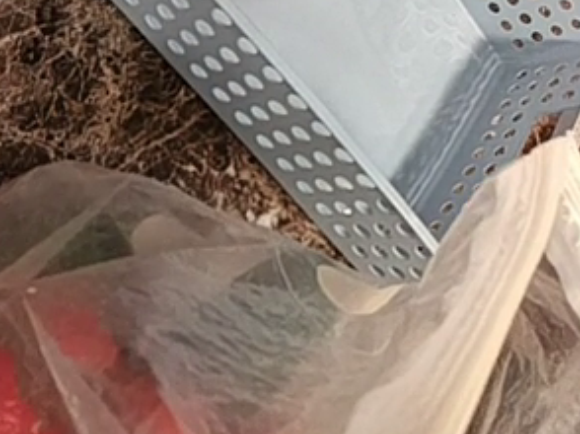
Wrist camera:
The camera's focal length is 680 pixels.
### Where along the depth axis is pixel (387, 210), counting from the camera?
0.281 m

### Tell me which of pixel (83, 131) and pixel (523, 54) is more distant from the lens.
Pixel (523, 54)

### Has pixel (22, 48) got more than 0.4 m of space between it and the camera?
No

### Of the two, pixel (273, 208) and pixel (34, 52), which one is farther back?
Pixel (273, 208)

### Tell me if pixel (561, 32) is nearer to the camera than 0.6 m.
Yes

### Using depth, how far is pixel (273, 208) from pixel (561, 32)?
0.219 m

